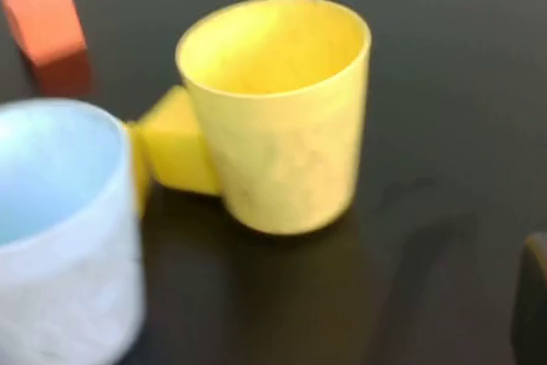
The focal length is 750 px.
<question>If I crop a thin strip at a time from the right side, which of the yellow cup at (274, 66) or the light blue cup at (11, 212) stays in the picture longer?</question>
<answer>the light blue cup</answer>
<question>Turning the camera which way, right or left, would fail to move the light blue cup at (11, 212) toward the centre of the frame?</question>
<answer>right</answer>
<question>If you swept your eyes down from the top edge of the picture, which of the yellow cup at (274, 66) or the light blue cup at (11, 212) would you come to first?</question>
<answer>the yellow cup</answer>
